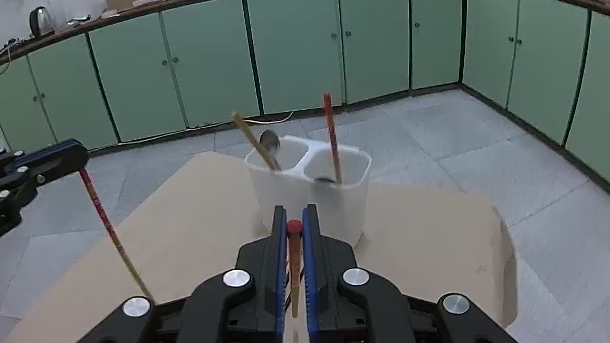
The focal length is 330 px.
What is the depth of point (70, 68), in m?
1.471
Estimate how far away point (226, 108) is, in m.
1.775
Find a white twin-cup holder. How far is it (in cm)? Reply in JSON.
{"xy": [292, 187], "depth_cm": 37.6}
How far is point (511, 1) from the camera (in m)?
1.359
